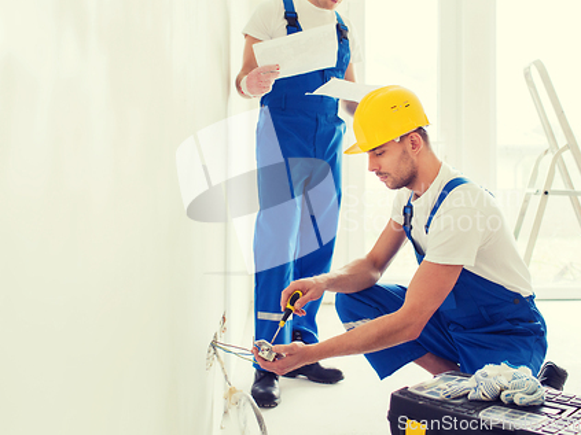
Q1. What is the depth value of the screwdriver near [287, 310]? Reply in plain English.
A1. Somewhere near 2.31 m.

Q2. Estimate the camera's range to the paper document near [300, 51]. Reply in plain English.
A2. It's roughly 2.72 m from the lens.

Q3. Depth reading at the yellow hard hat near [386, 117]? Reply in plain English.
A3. Close to 2.36 m.

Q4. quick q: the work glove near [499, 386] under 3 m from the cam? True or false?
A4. True

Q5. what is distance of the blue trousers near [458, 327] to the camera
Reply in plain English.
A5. Approximately 2.47 m.

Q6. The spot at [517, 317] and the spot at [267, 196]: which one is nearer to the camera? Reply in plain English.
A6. I'd say the spot at [517, 317].

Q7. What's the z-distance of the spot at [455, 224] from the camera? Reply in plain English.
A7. It's roughly 2.26 m from the lens.

